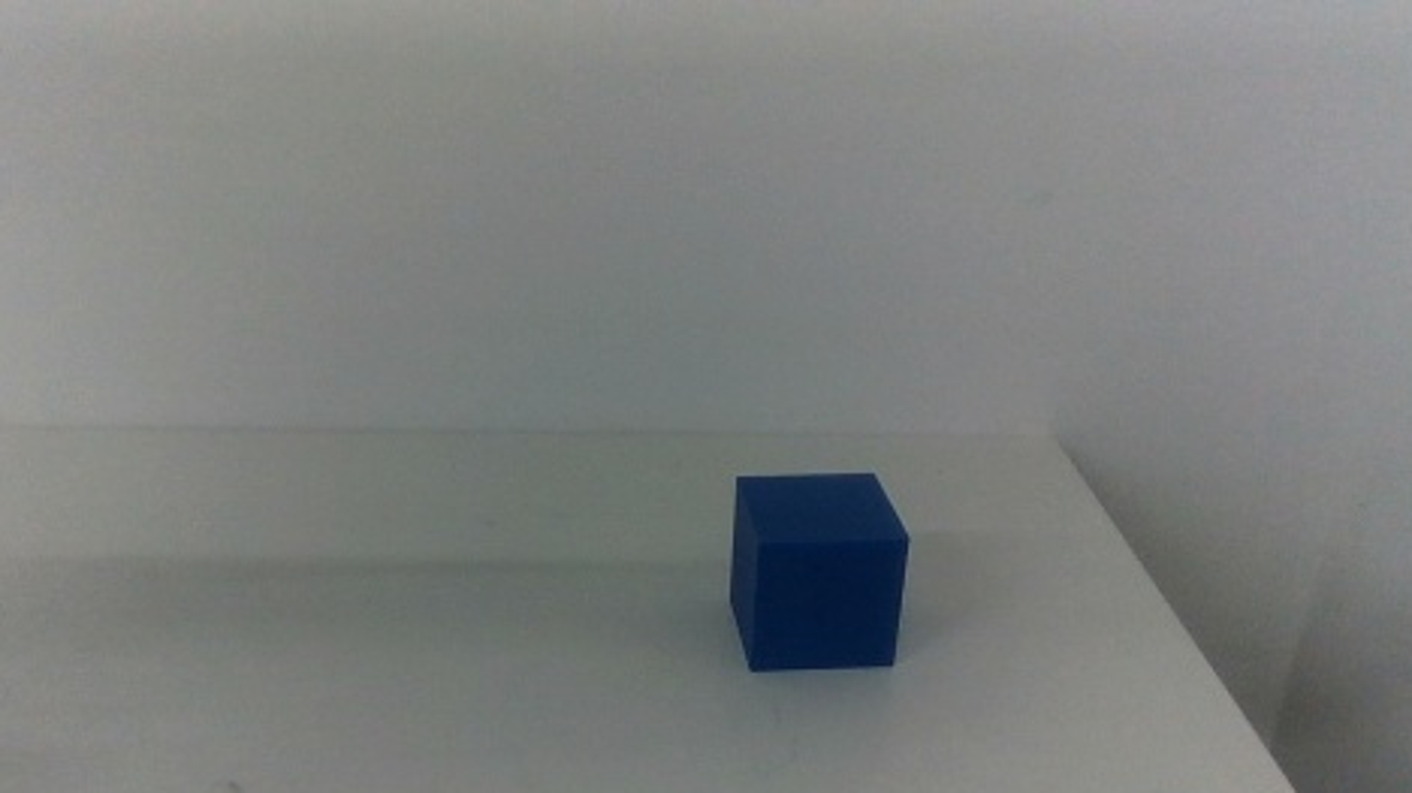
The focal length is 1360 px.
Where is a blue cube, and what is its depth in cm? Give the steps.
Position in the image: (822, 538)
Edge pixels: (819, 477), (819, 667)
Size in pixels = 667 − 477 = 190 px
Physical size ≈ 6.7 cm
Depth = focal length × physical size / size in pixels = 1360 × 6.7 / 190 = 48.0 cm
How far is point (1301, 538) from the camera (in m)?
0.690
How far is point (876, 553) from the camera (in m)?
0.450
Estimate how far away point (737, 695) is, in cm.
45.9
